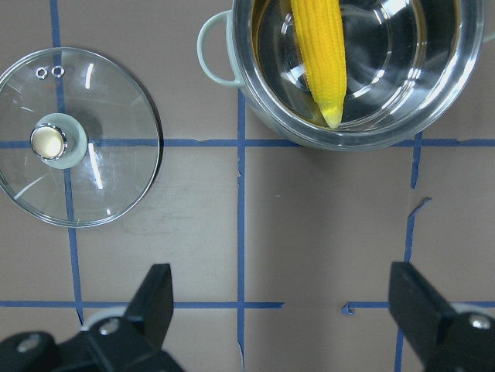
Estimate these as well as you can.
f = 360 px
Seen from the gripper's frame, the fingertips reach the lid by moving 0.239 m to the left, 0.023 m up and 0.301 m forward.
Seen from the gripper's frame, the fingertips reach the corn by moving 0.054 m to the right, 0.126 m up and 0.251 m forward.
